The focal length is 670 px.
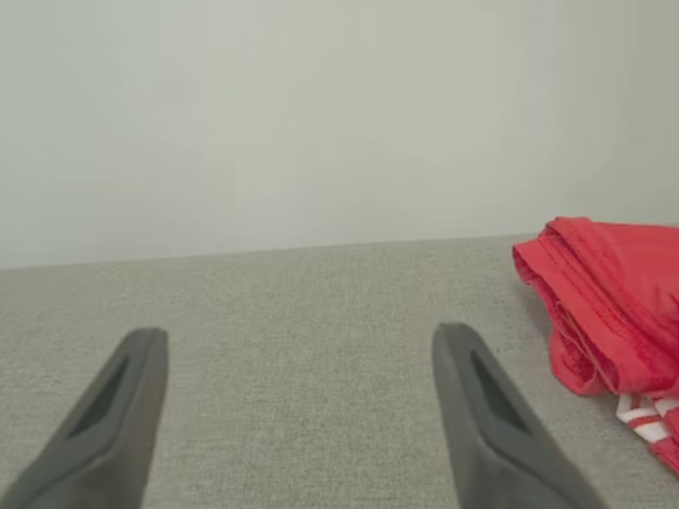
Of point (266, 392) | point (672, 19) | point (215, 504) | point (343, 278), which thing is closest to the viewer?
point (215, 504)

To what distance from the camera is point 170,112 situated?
1.954 ft

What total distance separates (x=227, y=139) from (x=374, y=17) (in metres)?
0.16

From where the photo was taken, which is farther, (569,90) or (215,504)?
(569,90)

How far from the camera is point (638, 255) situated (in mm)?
327

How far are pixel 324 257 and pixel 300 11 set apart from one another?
23.4 centimetres

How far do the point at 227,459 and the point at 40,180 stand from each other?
1.490 feet

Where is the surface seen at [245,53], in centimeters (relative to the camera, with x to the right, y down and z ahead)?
(-7.9, -16.8, 57.7)

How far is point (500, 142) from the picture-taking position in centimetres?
60.0

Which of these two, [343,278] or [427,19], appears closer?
[343,278]

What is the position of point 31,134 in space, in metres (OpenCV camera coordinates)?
(-0.277, -0.108, 0.604)

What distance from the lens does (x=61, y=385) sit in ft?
1.03

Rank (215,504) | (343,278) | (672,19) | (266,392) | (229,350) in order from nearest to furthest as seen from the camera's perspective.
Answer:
1. (215,504)
2. (266,392)
3. (229,350)
4. (343,278)
5. (672,19)

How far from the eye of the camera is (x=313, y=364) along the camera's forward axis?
318mm

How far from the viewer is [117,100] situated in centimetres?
59.3

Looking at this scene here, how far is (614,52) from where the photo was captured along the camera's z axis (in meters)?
0.57

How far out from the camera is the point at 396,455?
256 millimetres

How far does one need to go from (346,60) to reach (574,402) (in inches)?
15.25

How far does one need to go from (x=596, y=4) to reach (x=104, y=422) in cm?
57.5

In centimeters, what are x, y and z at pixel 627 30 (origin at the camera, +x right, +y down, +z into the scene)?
(23.5, -18.2, 56.6)

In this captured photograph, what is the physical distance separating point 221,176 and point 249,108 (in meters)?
0.07

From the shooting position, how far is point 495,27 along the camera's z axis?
0.57m

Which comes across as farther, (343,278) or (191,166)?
(191,166)
